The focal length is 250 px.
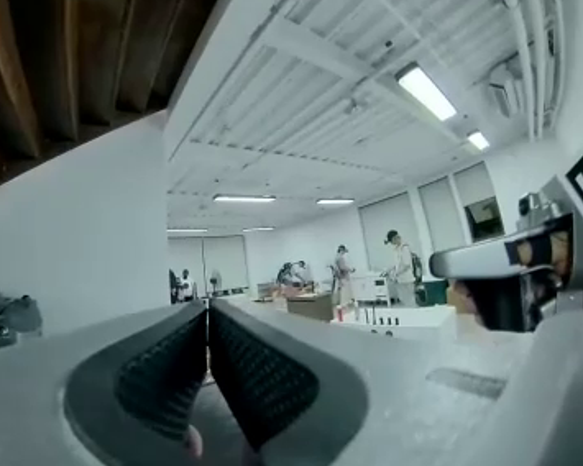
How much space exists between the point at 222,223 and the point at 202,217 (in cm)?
51.4

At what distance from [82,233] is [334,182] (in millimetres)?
4574

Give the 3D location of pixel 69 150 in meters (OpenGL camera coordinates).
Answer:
(-1.422, 0.498, -1.125)

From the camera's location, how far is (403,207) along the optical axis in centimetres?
625.4

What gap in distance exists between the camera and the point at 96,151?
1.27 meters

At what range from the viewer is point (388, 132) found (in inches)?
129.23

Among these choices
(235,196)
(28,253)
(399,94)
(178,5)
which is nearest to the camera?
(178,5)

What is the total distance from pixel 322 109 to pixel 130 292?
2.46 metres

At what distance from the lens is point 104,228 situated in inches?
51.29

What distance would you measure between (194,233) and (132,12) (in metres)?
5.12

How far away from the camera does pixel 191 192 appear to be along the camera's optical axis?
428.5cm

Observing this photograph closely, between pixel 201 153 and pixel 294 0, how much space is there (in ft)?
7.00

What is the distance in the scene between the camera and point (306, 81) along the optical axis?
6.470ft

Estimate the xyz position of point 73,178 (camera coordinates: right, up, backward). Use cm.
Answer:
(-137.2, 30.2, -115.0)

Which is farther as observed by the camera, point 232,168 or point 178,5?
point 232,168

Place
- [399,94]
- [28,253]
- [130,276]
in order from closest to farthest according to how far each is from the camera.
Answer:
[28,253] < [130,276] < [399,94]

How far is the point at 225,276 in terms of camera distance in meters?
5.83

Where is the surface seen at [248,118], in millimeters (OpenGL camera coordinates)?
(-398, 1171, -2358)

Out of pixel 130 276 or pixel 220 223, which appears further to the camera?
pixel 220 223

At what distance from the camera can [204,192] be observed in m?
4.40

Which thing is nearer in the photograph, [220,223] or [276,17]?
[276,17]

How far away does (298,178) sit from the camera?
4.43 metres

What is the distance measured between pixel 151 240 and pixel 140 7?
145.0 centimetres
